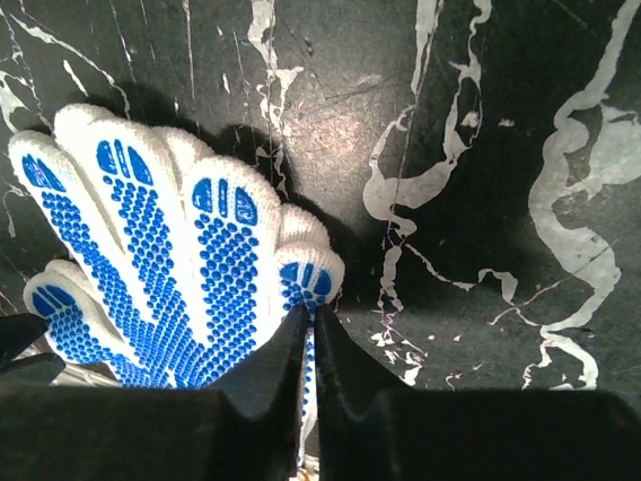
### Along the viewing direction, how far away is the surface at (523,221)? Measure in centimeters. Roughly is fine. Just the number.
11

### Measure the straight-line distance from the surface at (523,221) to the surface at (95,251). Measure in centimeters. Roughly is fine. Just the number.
14

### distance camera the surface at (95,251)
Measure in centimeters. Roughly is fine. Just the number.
16

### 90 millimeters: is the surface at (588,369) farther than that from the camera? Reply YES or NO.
YES

